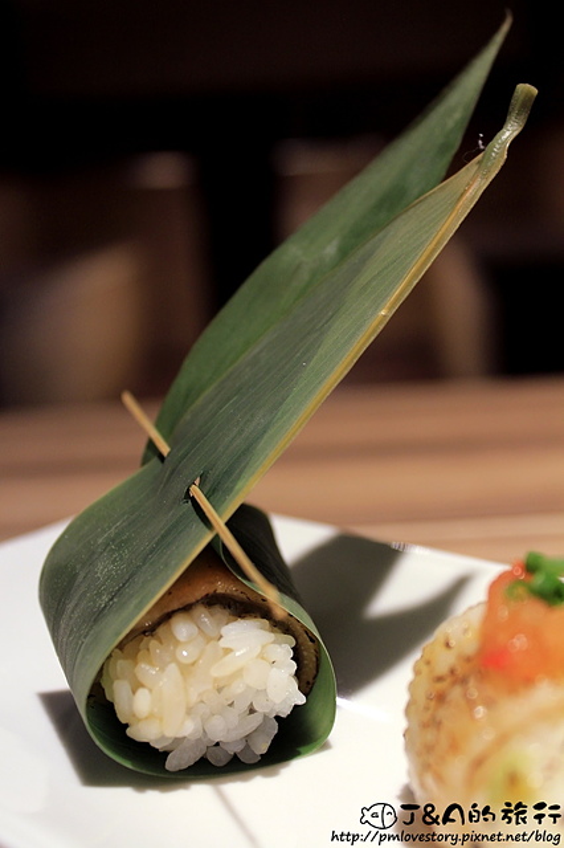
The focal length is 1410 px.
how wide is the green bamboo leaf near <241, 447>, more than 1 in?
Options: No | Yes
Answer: Yes
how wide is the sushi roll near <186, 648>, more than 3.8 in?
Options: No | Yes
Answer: No
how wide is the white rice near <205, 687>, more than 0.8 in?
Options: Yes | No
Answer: Yes
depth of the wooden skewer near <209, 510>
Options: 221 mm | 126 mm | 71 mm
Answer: 221 mm
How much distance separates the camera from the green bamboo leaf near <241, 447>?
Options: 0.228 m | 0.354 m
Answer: 0.228 m
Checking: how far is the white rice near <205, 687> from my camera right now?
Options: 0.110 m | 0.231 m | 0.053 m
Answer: 0.231 m
